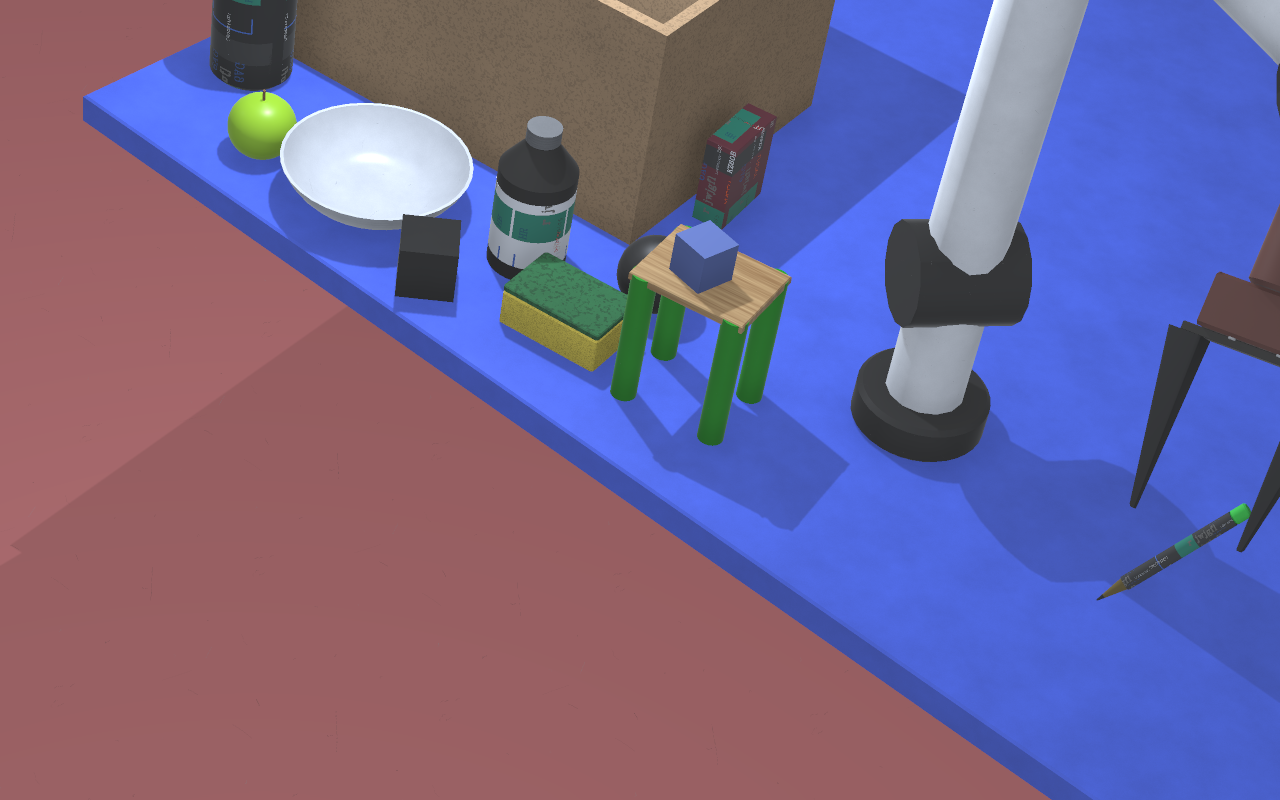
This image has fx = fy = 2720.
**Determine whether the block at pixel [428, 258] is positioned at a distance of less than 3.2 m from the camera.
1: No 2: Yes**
2: Yes

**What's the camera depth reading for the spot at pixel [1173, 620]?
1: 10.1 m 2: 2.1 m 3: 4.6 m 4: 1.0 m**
2: 2.1 m

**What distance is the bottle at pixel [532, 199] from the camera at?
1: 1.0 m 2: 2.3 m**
2: 2.3 m

